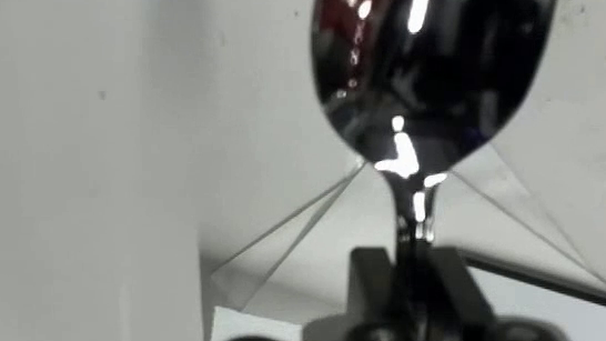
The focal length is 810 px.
Does the surface at [154, 243] appear deeper in the image than the surface at [583, 41]? Answer in JSON.
Answer: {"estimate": true}
Does the surface at [349, 22] appear deeper in the image than the surface at [83, 19]? Answer in JSON.
Answer: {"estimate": false}
dist the surface at [154, 243] to the surface at [373, 219]? (in cm) Answer in JSON.
Answer: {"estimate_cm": 9.2}
Depth estimate for the surface at [563, 313], please. (in cm) Answer in JSON.
Answer: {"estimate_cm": 30.8}
What's the depth of the surface at [373, 219] in this frame? (in cm) Answer in JSON.
Answer: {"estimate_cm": 30.8}
What distance separates the surface at [349, 22] from the surface at [583, 41]? (in cm) Answer in JSON.
Answer: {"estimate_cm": 14.2}
The surface at [282, 92] is less than 20 cm from camera, true? Answer in JSON.
Answer: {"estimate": false}
